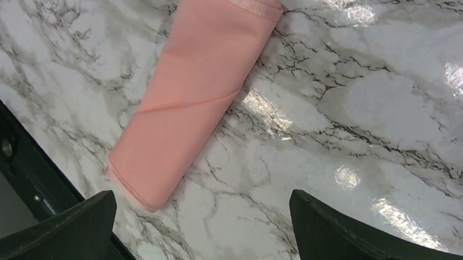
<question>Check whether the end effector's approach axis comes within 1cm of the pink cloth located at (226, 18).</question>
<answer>no</answer>
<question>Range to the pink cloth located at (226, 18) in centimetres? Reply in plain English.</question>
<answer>About 23.2cm from the camera.</answer>
